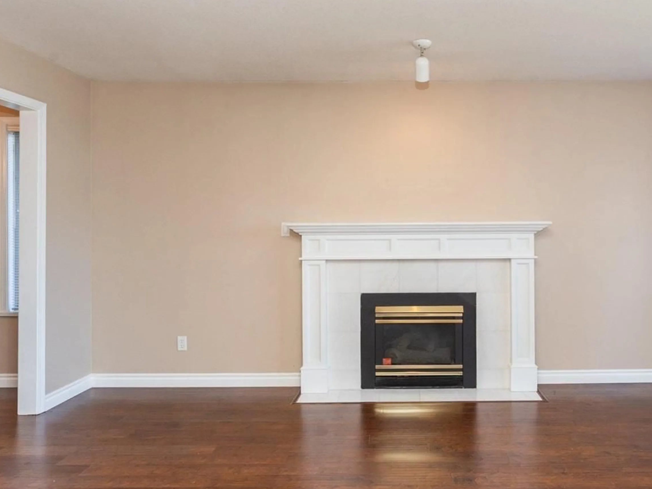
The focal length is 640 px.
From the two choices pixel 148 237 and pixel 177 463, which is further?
pixel 148 237

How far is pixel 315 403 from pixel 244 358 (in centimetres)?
91

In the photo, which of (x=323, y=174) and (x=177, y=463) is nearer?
(x=177, y=463)

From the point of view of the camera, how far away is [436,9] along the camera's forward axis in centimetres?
359

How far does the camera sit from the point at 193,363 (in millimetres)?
5497

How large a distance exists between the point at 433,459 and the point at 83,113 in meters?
3.98

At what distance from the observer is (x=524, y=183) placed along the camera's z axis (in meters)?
5.16

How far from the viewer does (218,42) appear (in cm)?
435

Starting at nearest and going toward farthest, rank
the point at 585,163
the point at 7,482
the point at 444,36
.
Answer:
the point at 7,482 → the point at 444,36 → the point at 585,163

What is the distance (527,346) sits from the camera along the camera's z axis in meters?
4.95

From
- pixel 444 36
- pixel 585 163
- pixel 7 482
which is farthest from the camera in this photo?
pixel 585 163

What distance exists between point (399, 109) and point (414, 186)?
66 cm

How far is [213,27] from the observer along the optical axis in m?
4.06

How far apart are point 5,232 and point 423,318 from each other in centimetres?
357

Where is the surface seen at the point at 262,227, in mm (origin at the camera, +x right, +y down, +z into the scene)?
(-516, -141, 5430)

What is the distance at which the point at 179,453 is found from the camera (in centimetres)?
377

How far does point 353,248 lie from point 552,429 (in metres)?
2.13

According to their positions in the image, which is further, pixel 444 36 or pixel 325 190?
pixel 325 190

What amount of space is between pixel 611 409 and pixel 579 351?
847 millimetres

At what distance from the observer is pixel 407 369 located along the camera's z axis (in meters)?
5.08

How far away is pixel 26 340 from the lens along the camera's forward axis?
15.9 feet

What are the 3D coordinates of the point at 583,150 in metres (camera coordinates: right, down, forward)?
(2.15, -0.79, 5.10)

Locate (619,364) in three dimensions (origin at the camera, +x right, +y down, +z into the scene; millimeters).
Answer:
(2459, 1008, 5036)
